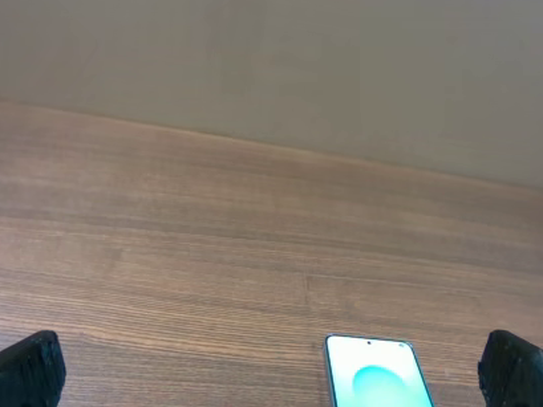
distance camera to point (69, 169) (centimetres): 46.7
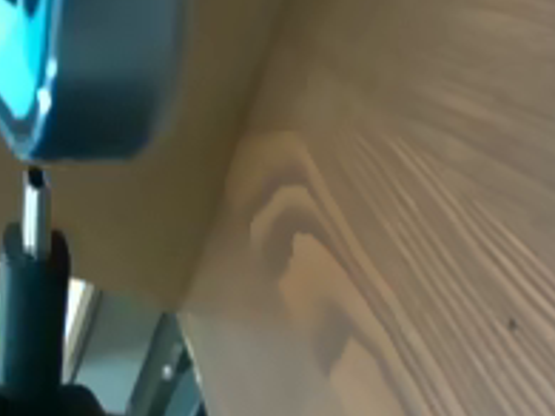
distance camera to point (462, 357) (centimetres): 48.0
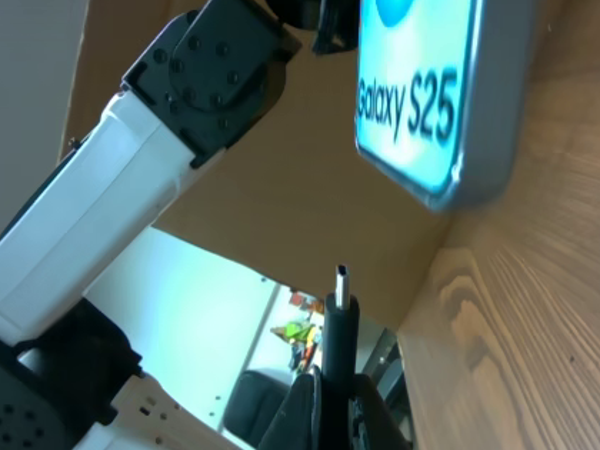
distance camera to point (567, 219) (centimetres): 47.2
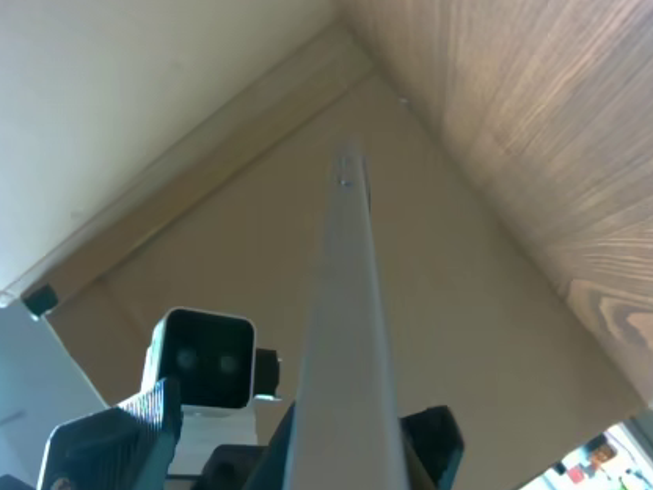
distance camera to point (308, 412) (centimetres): 6.6
